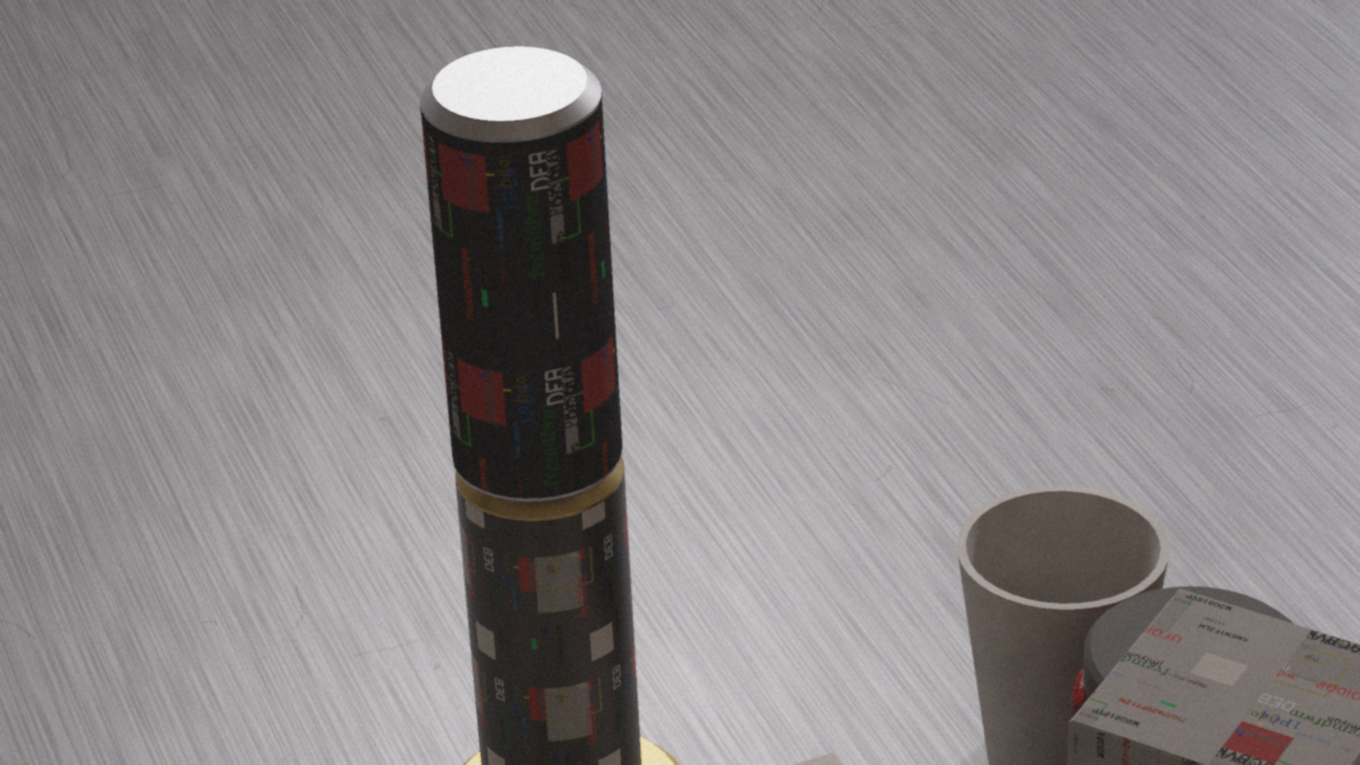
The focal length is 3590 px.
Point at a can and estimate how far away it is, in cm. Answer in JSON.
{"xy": [524, 273], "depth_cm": 105.0}
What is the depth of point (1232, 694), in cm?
95.4
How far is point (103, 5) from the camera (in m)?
1.776
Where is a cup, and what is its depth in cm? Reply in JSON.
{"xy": [1042, 638], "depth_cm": 118.7}
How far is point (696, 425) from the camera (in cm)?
143.9
